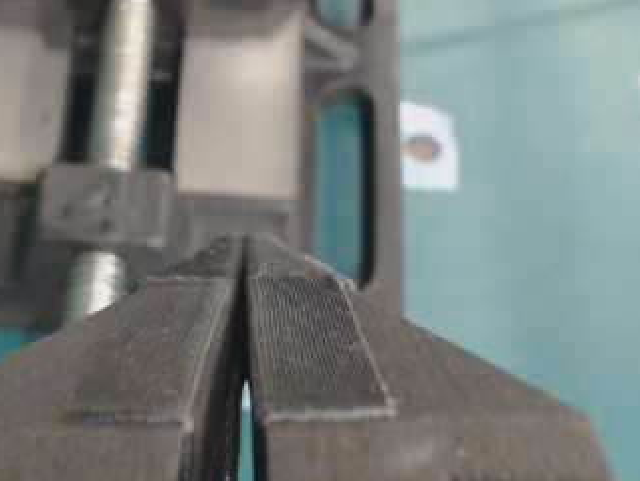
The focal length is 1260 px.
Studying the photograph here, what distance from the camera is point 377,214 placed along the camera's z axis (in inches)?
13.94

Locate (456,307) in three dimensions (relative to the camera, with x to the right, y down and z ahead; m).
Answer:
(0.038, 0.019, 0.351)

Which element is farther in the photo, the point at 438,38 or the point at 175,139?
the point at 438,38

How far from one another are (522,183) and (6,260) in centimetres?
15.2

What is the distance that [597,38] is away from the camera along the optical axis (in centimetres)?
40.4

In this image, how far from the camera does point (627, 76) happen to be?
39.8cm

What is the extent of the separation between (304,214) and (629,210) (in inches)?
3.84

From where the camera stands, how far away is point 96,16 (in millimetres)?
353

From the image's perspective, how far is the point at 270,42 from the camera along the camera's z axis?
1.156 feet

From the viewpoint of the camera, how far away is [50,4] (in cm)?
35.2

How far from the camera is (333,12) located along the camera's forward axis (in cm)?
39.9

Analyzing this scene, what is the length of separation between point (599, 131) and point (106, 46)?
0.15m

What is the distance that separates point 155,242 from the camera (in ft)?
0.97

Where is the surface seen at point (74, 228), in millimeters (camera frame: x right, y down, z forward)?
(-57, -3, 292)

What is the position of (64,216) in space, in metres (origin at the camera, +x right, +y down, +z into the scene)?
(-0.060, -0.006, 0.293)

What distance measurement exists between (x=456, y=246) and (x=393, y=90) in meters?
0.05

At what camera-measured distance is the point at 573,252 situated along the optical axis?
1.195ft

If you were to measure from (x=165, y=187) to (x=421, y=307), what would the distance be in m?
0.09

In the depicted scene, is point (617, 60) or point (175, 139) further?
point (617, 60)
